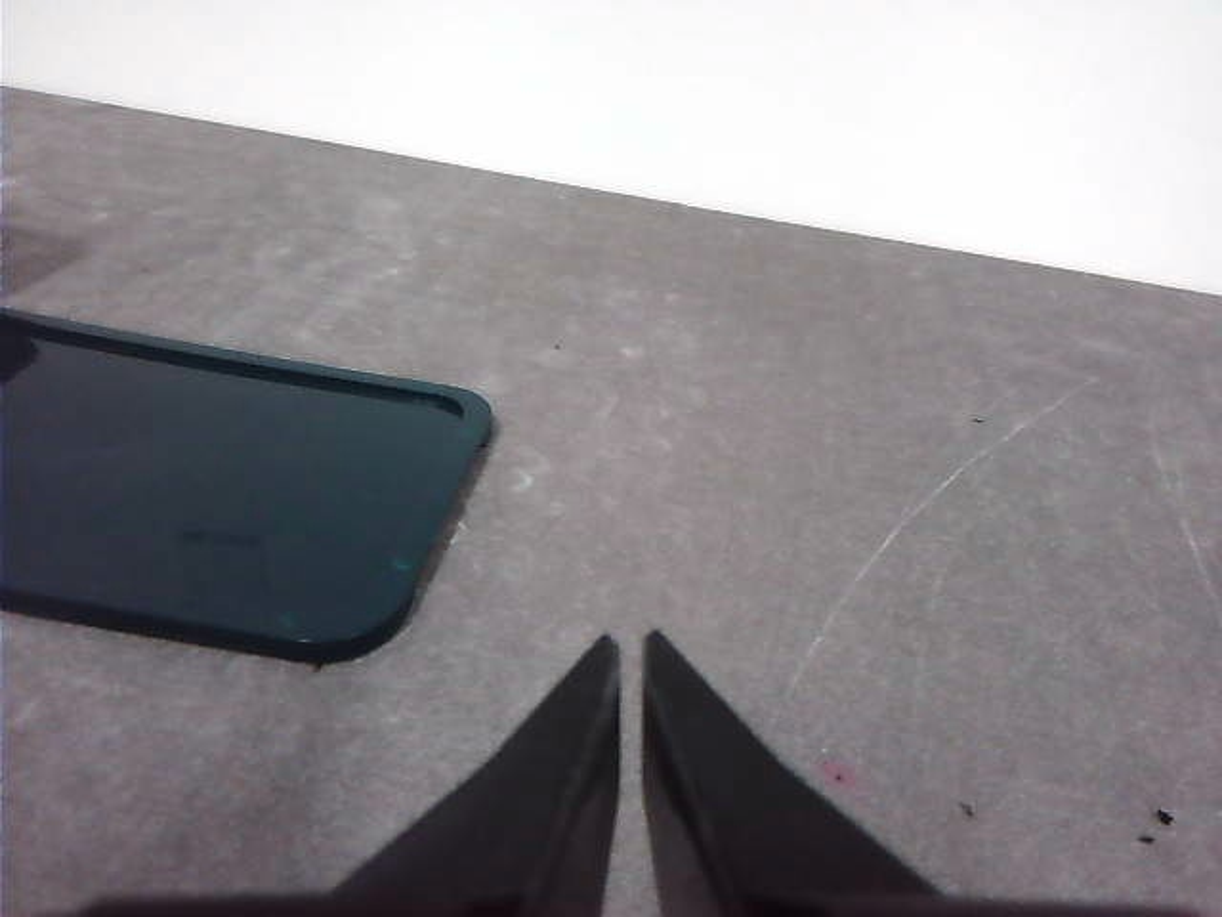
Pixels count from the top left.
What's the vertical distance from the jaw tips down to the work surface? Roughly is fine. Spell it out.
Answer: twelve centimetres
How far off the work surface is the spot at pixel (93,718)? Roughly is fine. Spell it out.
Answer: zero centimetres
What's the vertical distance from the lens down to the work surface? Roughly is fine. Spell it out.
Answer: twenty-one centimetres
